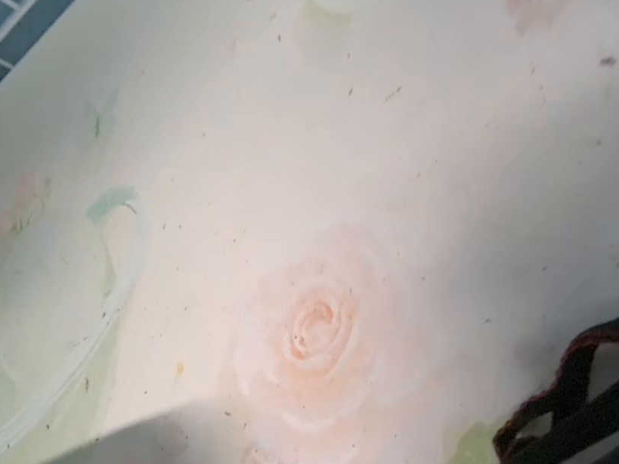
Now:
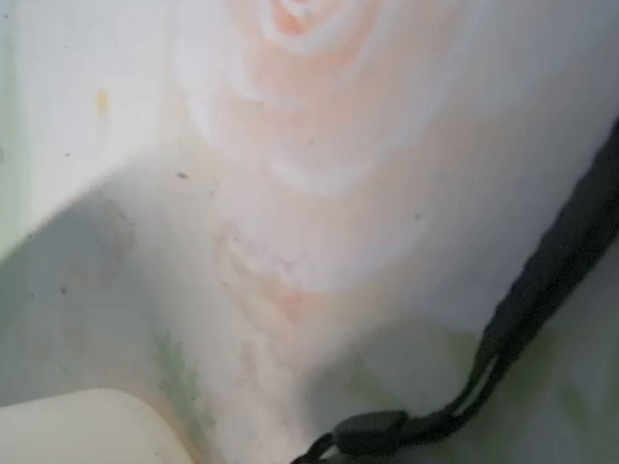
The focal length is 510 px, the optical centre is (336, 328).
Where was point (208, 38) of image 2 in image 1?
[253, 350]
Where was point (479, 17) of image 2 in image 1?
[378, 369]
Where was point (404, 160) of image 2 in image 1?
[348, 421]
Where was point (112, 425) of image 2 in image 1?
out of view
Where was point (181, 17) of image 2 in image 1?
[239, 338]
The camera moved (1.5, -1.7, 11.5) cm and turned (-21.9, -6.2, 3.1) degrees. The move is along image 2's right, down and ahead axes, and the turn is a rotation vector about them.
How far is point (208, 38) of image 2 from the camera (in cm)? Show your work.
In image 1: (253, 350)
Lens distortion: small, but non-square pixels can throw off triangulation
Depth by eye ~ 12.1 cm
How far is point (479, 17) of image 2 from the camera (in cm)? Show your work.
In image 1: (378, 369)
Lens distortion: small, but non-square pixels can throw off triangulation
Depth by eye ~ 8.3 cm
